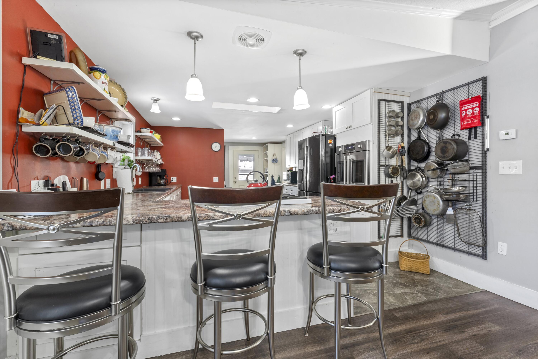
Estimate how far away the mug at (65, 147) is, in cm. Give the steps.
Opposite edges: (70, 137), (57, 153)
Actual span: about 12.9 cm
Span in pixels = sqrt((70 - 57)^2 + (153 - 137)^2) = 21 px
Focal length: about 240 px
Distance from the camera = focal length * actual span / span in pixels = 240 * 12.9 / 21 = 147.4 cm
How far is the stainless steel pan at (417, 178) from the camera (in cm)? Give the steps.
Opposite edges: (407, 186), (424, 173)
Actual span: about 26.9 cm
Span in pixels = sqrt((424 - 407)^2 + (186 - 173)^2) = 21 px
Distance from the camera = focal length * actual span / span in pixels = 240 * 26.9 / 21 = 307.4 cm
